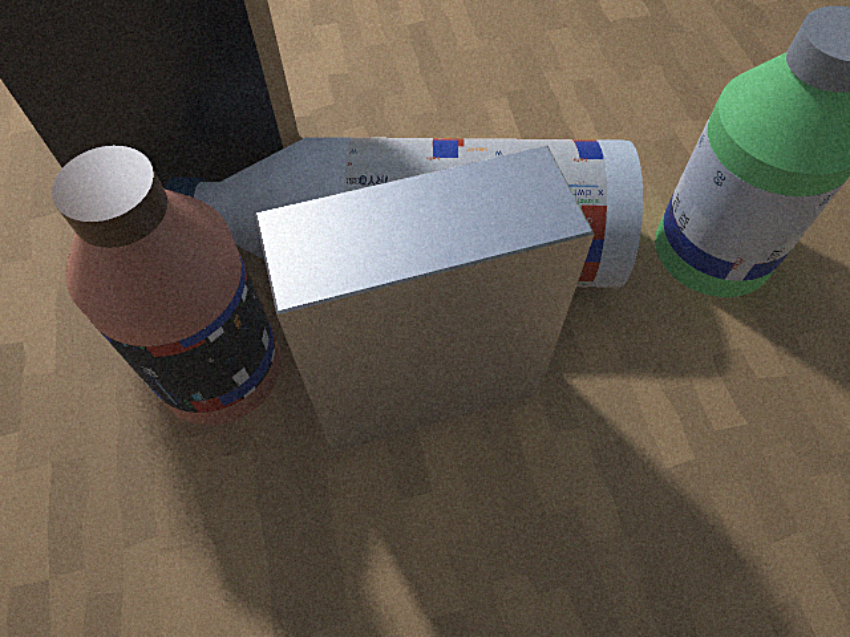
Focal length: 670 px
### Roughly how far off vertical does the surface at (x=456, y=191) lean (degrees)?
approximately 90 deg

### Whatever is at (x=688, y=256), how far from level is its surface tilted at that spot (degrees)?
approximately 90 deg

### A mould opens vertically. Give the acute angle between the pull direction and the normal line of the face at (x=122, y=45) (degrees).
approximately 90 deg

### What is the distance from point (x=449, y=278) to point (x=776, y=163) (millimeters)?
approximately 146 mm

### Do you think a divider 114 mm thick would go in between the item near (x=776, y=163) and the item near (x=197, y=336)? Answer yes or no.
yes

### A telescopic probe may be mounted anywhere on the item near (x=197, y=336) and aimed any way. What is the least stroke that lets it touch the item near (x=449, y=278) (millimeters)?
approximately 16 mm

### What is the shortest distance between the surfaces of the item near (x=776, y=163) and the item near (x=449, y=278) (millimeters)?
approximately 87 mm

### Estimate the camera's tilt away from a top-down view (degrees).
approximately 30 deg

